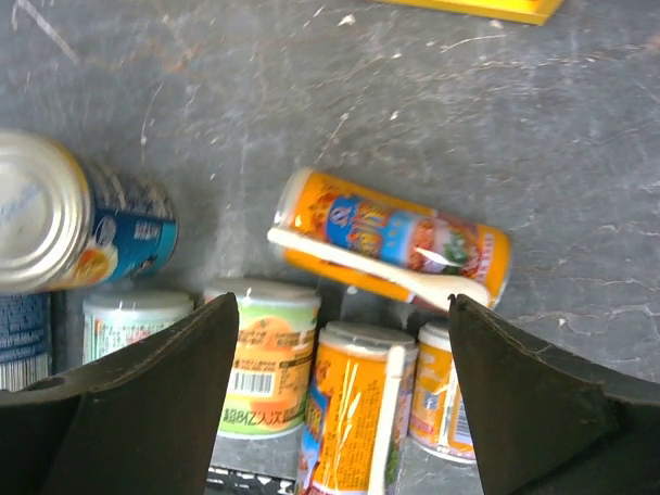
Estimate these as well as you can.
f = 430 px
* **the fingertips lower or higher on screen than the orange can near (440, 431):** Higher.
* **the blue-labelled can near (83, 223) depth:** 213 mm.
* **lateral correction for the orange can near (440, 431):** Right: 58 mm.
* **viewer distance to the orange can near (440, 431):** 257 mm.
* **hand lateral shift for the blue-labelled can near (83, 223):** Left: 132 mm.
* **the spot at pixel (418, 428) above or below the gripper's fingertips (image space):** Below.
